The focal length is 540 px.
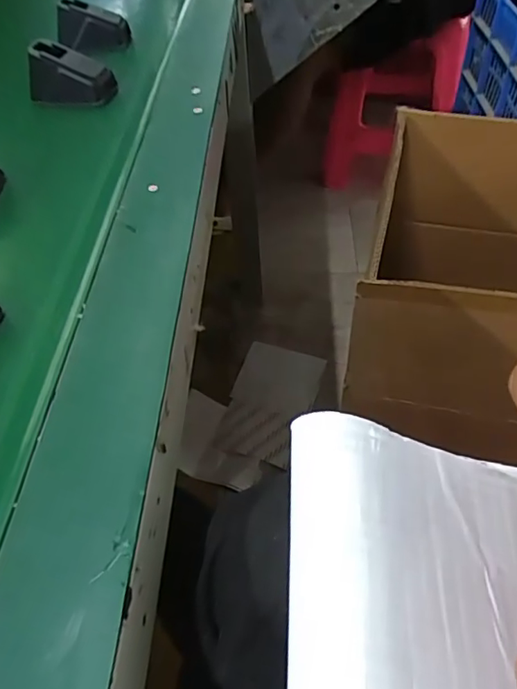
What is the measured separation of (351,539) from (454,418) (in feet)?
1.593

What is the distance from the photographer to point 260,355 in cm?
117.1

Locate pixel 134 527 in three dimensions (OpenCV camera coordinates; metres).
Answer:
(-0.048, 0.071, 0.207)

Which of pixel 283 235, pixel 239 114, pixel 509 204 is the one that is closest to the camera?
pixel 509 204

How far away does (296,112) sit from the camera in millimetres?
1574

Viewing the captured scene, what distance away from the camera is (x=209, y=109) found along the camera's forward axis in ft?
1.433

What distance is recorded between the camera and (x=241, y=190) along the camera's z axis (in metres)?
1.020

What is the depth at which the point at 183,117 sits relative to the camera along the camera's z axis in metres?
0.427

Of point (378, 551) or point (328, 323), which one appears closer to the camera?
point (378, 551)

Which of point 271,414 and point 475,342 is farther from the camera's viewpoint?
point 271,414

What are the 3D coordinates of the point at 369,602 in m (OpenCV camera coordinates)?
(0.037, 0.085, 0.177)

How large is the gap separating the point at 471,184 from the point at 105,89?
0.545 m

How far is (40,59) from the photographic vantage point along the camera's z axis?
44.6cm

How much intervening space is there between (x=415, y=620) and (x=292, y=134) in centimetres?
165.5

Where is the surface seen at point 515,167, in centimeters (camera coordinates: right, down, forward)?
(35.5, -24.5, 74.1)

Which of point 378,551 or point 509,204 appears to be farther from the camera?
point 509,204

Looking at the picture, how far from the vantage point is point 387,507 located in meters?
0.199

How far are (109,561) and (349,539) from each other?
89 mm

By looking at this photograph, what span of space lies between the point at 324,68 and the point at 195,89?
1.114 metres

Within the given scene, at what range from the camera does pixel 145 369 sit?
0.261m

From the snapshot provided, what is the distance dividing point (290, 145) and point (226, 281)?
0.722m

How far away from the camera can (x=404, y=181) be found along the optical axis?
0.802 metres

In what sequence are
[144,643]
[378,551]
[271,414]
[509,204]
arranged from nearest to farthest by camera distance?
[378,551], [144,643], [509,204], [271,414]
